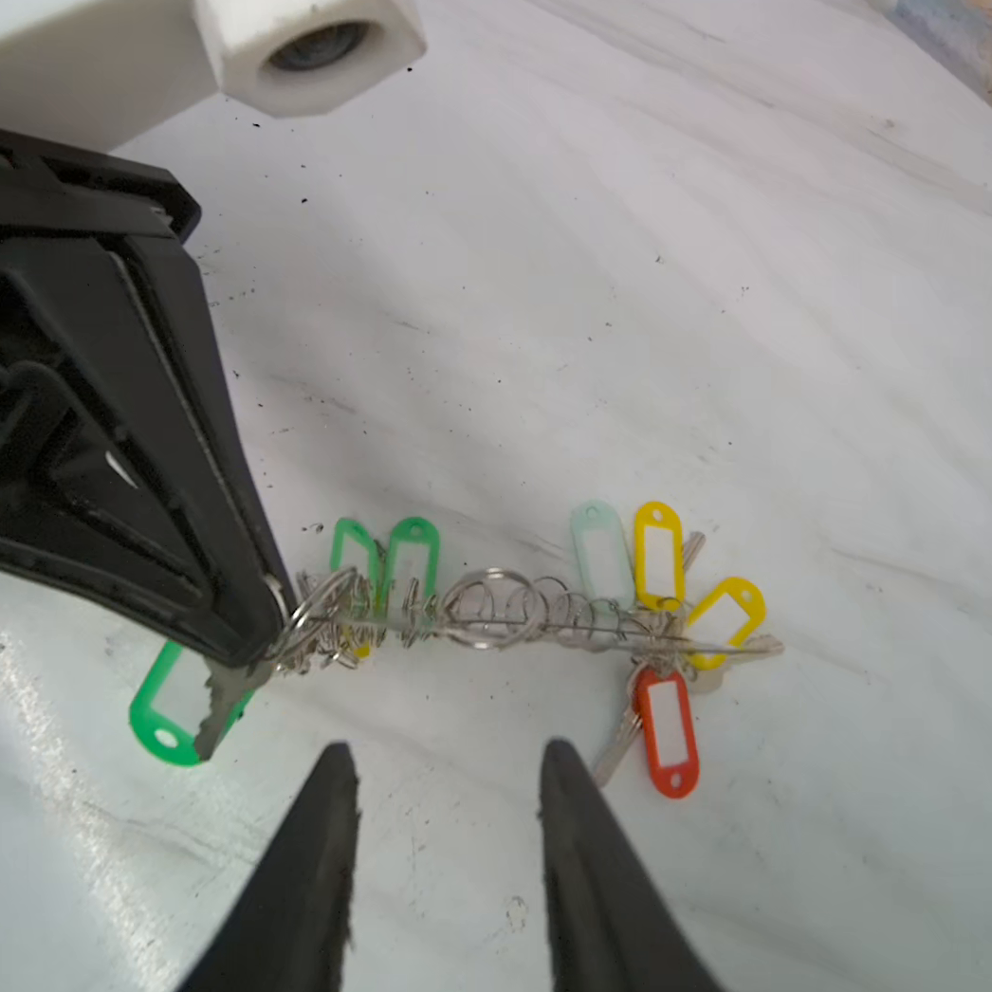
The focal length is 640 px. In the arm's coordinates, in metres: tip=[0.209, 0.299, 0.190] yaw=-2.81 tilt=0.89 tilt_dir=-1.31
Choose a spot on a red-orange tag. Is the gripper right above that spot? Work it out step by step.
Red-orange tag: pixel (660, 697)
Going straight down, the gripper lands at: (396, 745)
Offset right in the picture: about 0.110 m
Offset up in the picture: about 0.017 m
Picture right, in the arm's axes = (cos(yaw), sin(yaw)) = (cos(-2.81), sin(-2.81)) = (-0.946, -0.326)
Picture up, in the arm's axes = (-sin(yaw), cos(yaw)) = (0.326, -0.946)
Move = offset right * picture right + offset up * picture up = 0.110 * (-0.946, -0.326) + 0.017 * (0.326, -0.946) = (-0.099, -0.052) m
Goal = tip + move = (0.209, 0.299) + (-0.099, -0.052) = (0.110, 0.247) m
Distance to move = sqrt((-0.099)^2 + (-0.052)^2) = 0.112 m
Lined up (within 0.02 m)? 0.112 >= 0.02, so no
